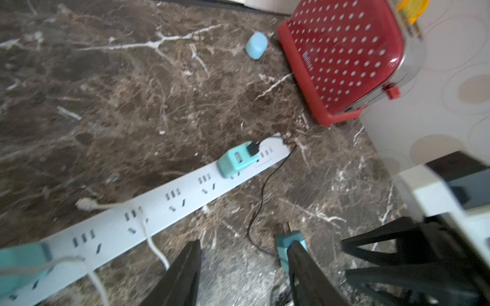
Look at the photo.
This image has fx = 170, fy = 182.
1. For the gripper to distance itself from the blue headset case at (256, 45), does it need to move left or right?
left
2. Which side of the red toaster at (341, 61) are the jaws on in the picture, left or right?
left
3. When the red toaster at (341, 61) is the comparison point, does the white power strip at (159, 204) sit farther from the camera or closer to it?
closer
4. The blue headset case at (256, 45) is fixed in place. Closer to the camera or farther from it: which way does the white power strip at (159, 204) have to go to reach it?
farther
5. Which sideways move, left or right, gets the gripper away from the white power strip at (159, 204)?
right
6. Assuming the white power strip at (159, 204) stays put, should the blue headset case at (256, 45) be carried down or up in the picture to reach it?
down
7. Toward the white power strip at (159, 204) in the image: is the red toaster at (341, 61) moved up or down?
down
